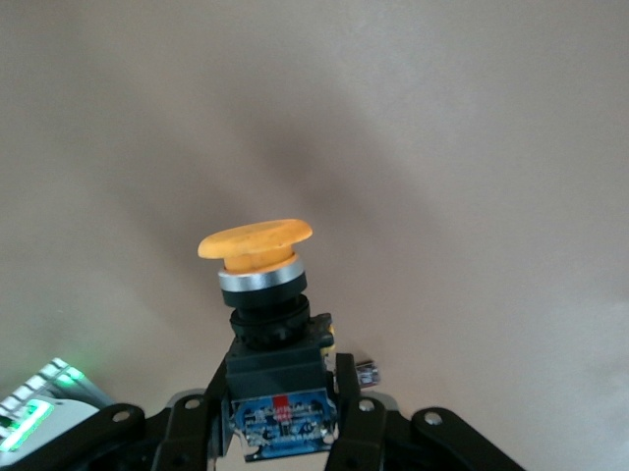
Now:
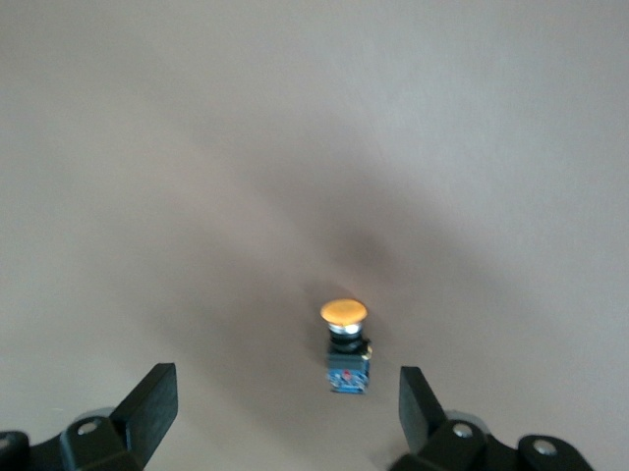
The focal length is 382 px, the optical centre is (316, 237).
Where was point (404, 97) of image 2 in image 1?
[391, 113]
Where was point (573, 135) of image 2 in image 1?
[498, 165]
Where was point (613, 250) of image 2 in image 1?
[505, 245]
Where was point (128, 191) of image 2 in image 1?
[150, 142]
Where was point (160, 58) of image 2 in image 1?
[196, 35]
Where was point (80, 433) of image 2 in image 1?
on the gripper
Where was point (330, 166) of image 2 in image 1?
[326, 154]
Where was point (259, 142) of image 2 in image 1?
[273, 124]
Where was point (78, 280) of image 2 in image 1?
[92, 208]
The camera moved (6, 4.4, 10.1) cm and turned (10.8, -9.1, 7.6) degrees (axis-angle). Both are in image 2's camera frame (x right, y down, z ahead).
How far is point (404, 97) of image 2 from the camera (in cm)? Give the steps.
In image 1: (391, 113)
Lens distortion: small
Without the rotation = (391, 113) rotated by (-10.8, 9.1, -7.6) degrees = (439, 173)
Parallax in y = 173 - 97 = 76 px
Pixels from centre = 173 - 237 = -64 px
Depth = (focal length · move down - pixels from centre · move ahead) / parallax = (382 · 4.4 - (-64) · 10.1) / 76 = (1680.8 - (-646.4)) / 76 = 2327.2 / 76 = 30.6 cm
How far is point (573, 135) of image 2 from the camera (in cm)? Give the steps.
In image 1: (498, 165)
Lens distortion: small
Without the rotation = (498, 165) rotated by (-10.8, 9.1, -7.6) degrees = (566, 205)
Parallax in y = 205 - 135 = 70 px
Pixels from centre = 205 - 237 = -32 px
Depth = (focal length · move down - pixels from centre · move ahead) / parallax = (382 · 4.4 - (-32) · 10.1) / 70 = (1680.8 - (-323.2)) / 70 = 2004 / 70 = 28.6 cm
